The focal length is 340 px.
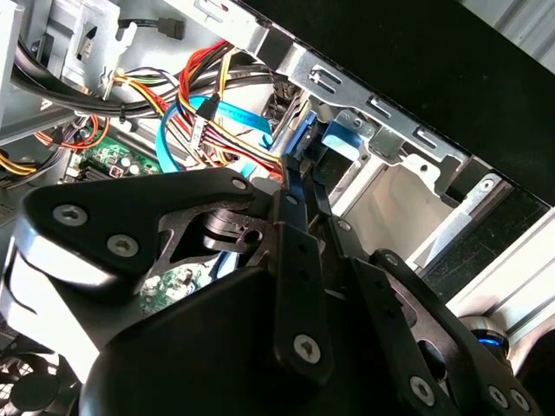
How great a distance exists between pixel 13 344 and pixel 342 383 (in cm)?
40.2

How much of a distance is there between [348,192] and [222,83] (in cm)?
16.4

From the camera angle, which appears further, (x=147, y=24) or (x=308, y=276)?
(x=147, y=24)

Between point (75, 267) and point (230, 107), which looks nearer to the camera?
point (75, 267)

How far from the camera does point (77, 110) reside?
0.775ft

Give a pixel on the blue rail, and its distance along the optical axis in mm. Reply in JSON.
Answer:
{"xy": [336, 147], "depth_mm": 146}

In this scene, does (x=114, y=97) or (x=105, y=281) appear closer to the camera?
(x=105, y=281)

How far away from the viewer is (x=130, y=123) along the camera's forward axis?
1.004ft

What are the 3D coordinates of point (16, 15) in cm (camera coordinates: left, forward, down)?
(10.2, 13.3, -7.5)

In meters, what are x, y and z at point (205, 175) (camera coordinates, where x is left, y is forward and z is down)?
(0.022, 0.108, -0.010)

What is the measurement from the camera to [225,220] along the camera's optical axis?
11.0 centimetres

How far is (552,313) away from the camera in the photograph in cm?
37.6

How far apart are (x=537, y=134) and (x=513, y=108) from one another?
0.014 m

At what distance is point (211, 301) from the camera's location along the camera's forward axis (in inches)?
2.98

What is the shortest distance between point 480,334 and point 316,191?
33.9 cm

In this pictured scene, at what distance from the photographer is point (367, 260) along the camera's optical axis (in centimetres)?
11.6

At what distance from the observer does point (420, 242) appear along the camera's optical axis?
162 mm

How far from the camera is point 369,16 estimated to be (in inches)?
4.45
